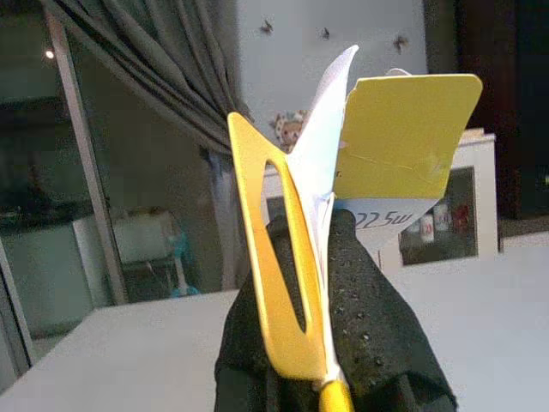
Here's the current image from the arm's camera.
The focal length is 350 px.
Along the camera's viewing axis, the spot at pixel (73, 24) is 43.1 in out.
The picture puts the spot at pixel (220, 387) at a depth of 2.4 in.
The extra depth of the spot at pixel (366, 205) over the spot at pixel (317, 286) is 2.6 in.
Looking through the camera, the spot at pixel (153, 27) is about 44.0 in away.
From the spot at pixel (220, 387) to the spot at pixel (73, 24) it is 53.2 in.
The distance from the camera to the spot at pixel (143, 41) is 43.3 in.
